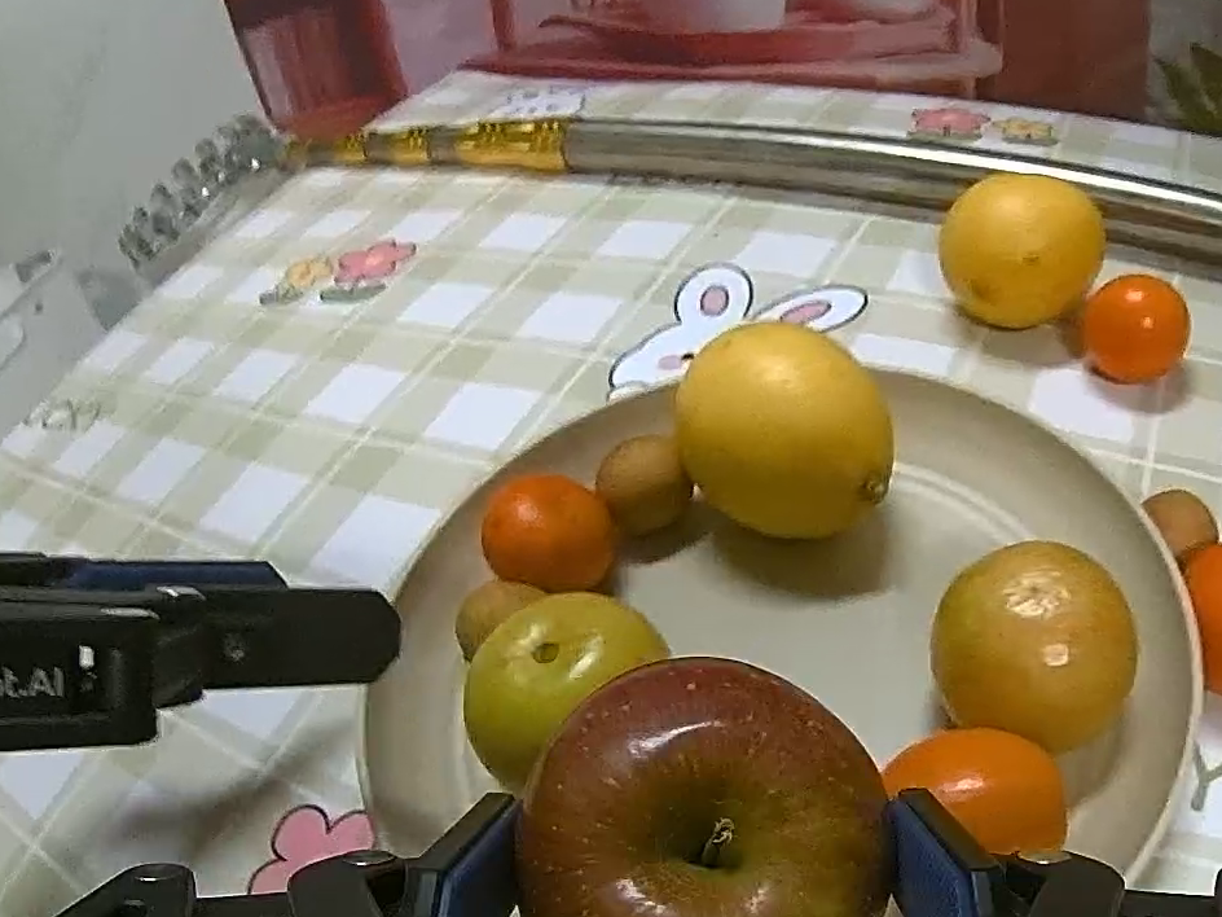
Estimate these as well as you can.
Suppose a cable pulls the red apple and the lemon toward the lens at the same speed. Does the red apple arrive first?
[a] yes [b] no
a

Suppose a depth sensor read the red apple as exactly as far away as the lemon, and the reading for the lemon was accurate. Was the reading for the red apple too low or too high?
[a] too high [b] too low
a

